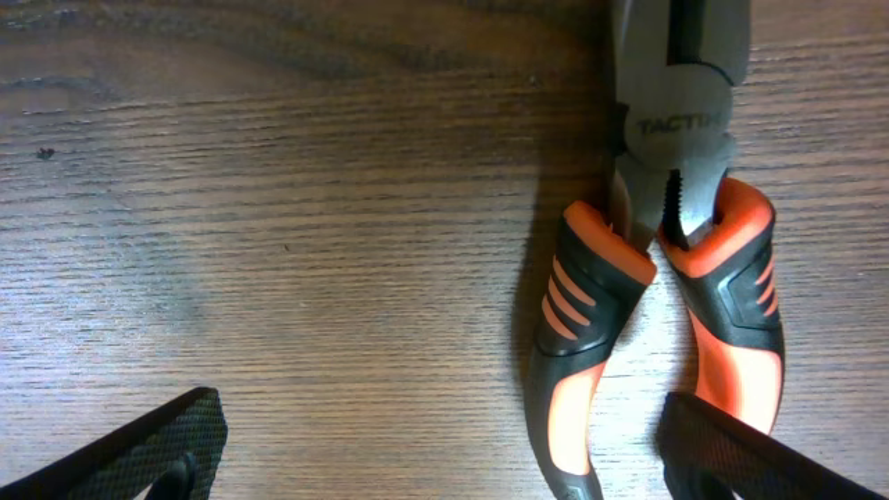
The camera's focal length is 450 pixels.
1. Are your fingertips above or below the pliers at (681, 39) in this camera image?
In the camera image, the fingertips are below the pliers at (681, 39).
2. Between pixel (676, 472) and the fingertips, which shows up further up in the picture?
In the picture, the fingertips appear further up.
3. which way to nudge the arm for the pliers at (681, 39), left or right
Should be right.
